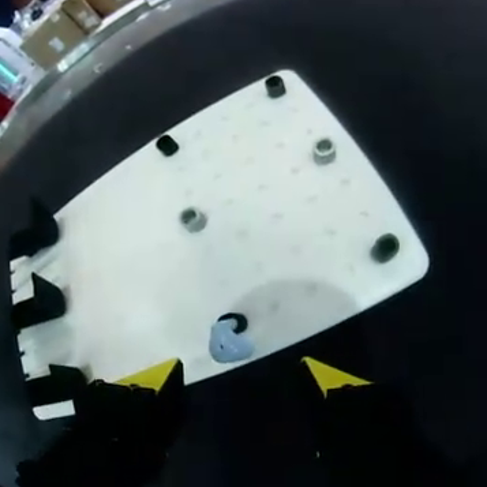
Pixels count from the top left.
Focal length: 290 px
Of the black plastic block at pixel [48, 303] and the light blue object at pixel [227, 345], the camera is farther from the black plastic block.
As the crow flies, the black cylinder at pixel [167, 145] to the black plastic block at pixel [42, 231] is 4 inches.
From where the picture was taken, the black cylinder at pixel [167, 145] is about 7 inches away.
